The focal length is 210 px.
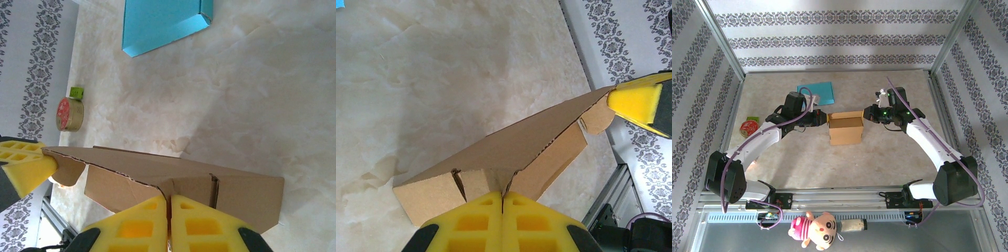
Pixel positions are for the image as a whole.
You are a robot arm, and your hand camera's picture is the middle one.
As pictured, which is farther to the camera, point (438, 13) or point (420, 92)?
point (438, 13)

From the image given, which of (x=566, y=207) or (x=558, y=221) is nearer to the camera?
(x=558, y=221)

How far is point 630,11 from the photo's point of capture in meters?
0.563

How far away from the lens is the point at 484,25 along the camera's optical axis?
378mm

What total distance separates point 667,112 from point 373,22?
0.325 m

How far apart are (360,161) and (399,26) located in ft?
0.584

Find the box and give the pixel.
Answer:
(509, 147)

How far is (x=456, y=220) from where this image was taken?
68 mm

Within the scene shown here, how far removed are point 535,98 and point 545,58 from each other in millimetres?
123

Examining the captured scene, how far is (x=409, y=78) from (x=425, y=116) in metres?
0.054

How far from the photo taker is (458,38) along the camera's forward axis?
1.087 ft

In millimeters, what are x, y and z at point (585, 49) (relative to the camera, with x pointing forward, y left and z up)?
(669, -278, 253)

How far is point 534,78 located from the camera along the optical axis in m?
0.446

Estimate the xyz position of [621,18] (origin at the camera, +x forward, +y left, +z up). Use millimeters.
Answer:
(582, -344, 311)

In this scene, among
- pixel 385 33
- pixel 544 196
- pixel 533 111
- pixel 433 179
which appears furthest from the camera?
pixel 533 111

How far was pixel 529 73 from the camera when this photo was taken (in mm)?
438

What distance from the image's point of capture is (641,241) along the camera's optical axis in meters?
0.379

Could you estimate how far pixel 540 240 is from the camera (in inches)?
2.29
